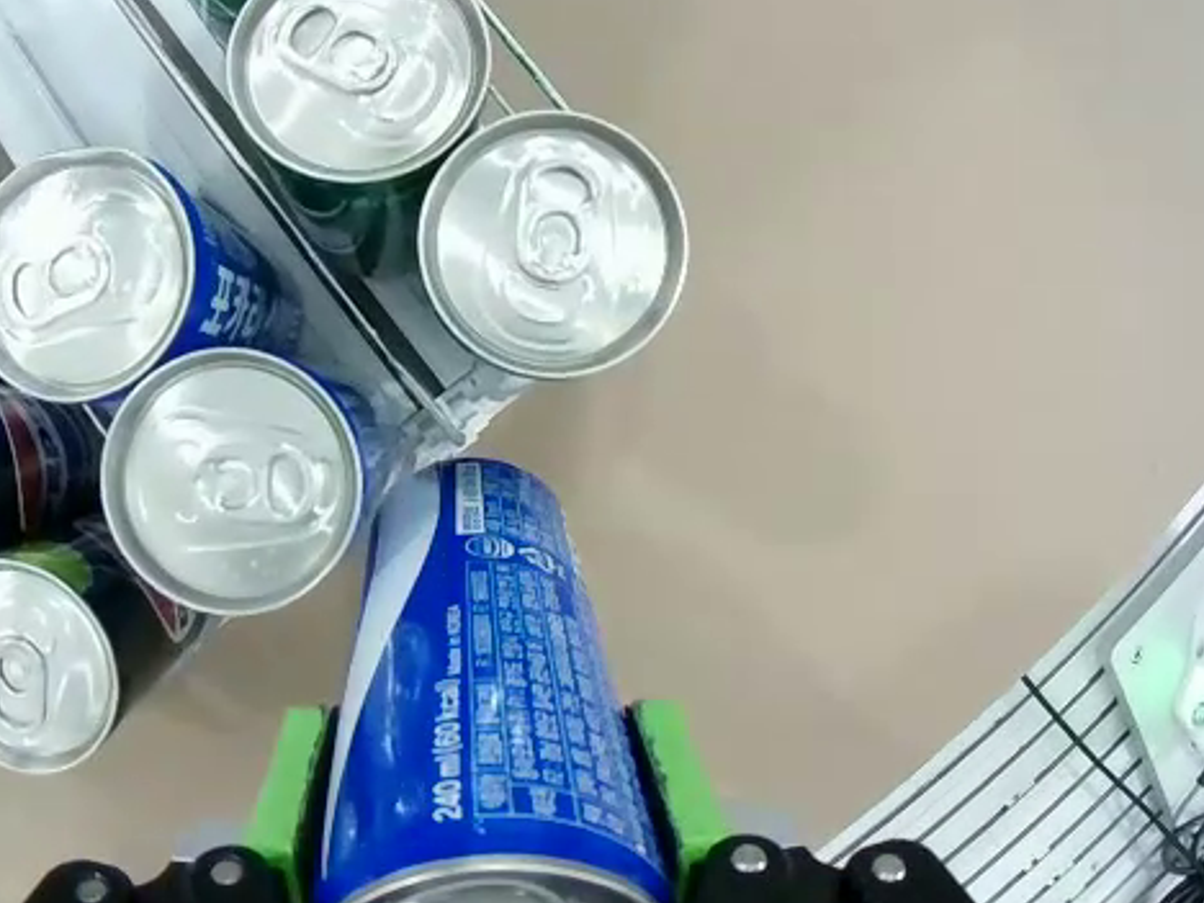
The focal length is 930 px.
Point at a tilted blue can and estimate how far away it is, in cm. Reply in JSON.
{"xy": [477, 685], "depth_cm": 12.7}
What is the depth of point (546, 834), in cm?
10.1
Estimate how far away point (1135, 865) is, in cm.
50.5
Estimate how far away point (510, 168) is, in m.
0.172
